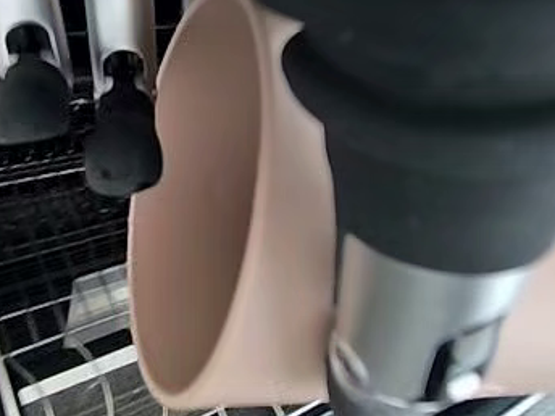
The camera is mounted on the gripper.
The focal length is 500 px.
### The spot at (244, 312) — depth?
About 3.5 in.

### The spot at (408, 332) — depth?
About 3.1 in.

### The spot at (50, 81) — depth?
About 4.3 in.

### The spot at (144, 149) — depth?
About 4.2 in.

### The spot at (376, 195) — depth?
About 2.7 in.

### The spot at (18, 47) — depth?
About 4.3 in.

